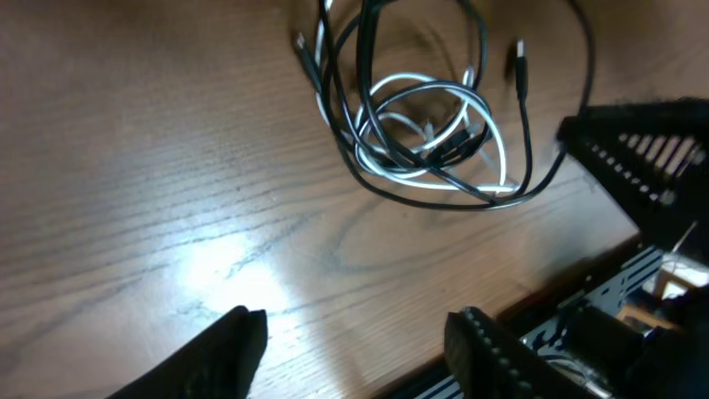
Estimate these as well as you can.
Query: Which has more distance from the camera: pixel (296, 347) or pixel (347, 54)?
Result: pixel (296, 347)
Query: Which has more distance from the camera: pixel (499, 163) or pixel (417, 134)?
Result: pixel (499, 163)
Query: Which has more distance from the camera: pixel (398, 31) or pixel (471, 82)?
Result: pixel (471, 82)
